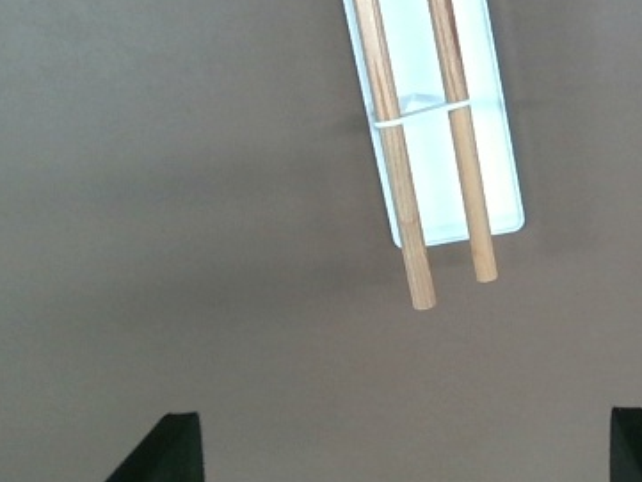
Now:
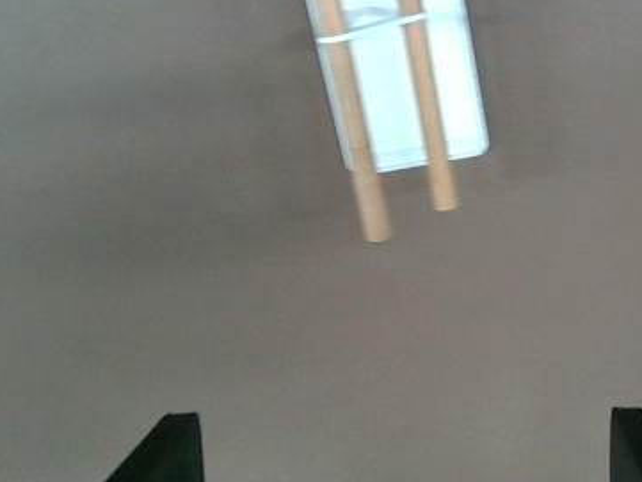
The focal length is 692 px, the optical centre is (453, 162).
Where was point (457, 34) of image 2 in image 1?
[497, 118]
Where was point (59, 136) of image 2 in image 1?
[133, 209]
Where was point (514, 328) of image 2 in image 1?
[552, 399]
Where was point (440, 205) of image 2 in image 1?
[481, 276]
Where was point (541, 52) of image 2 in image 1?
[575, 134]
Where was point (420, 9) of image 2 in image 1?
[466, 97]
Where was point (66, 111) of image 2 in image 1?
[141, 186]
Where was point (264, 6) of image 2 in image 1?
[322, 93]
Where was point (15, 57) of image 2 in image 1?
[99, 138]
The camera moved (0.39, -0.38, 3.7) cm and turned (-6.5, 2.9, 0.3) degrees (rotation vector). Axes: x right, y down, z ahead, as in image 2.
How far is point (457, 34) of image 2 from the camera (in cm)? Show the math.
Same point in image 1: (497, 118)
Lens distortion: small
With the camera's turn undone = (497, 118) rotated by (6.5, -2.9, -0.3) degrees = (462, 38)
Shift in x = 462 - 457 = 5 px, too small to triangulate
Depth ≈ 48.7 cm
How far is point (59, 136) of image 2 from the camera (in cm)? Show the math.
Same point in image 1: (133, 209)
Lens distortion: small
With the camera's turn undone = (133, 209) rotated by (6.5, -2.9, -0.3) degrees = (90, 132)
Shift in x = 90 - 59 = 31 px
Pixels from centre = 90 - 453 = -363 px
Depth = (focal length * move right - pixels from centre * move ahead) / shift = (692 * 0.39 - (-363) * 3.7) / 31 = (269.88 - (-1343.1)) / 31 = 1612.98 / 31 = 52.0 cm
